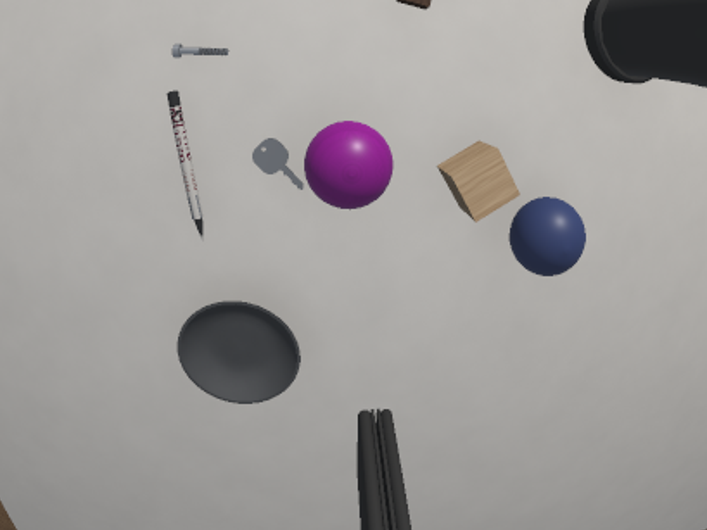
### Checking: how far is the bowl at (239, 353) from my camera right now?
16.1 in

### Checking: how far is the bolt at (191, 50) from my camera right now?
11.7 in

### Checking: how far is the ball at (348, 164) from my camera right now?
11.3 in

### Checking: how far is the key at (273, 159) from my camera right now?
13.5 in

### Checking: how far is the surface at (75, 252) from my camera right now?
14.1 in

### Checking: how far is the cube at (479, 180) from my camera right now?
12.7 in

